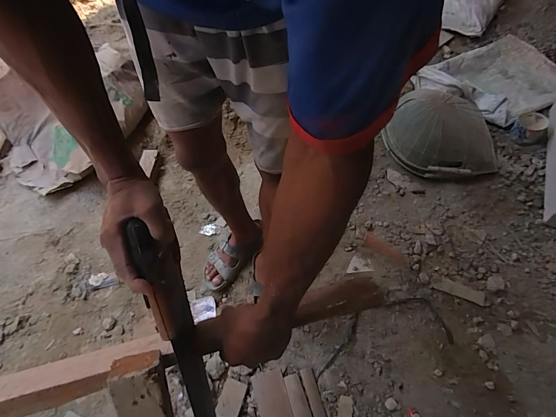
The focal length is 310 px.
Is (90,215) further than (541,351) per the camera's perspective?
Yes

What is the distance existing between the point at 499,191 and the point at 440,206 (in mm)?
241

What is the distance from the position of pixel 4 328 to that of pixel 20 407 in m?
0.684

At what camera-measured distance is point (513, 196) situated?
3.589 feet

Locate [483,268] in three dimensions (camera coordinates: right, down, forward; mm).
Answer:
(648, 189, 964)

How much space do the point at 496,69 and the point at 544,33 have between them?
301 millimetres

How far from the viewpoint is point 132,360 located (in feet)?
1.334

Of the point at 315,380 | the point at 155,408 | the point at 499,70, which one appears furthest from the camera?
the point at 499,70

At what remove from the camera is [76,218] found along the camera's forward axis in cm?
115.5

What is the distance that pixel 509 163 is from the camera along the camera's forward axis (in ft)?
3.847

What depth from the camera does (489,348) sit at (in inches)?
32.85

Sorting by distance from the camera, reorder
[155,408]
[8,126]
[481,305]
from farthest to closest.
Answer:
[8,126], [481,305], [155,408]

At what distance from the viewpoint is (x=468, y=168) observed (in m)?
1.103

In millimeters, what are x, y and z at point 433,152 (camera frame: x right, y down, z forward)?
(559, -201, 1113)

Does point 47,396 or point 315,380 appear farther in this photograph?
point 315,380

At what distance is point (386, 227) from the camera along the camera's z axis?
1.043 metres

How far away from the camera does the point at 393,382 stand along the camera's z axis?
0.804m

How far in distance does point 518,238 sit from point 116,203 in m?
1.191

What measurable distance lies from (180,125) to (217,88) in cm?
9.5

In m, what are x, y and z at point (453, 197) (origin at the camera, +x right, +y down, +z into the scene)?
(0.634, -0.040, 1.112)

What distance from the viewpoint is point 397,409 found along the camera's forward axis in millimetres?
771

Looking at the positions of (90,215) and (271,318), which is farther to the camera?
(90,215)

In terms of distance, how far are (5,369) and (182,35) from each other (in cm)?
99.0
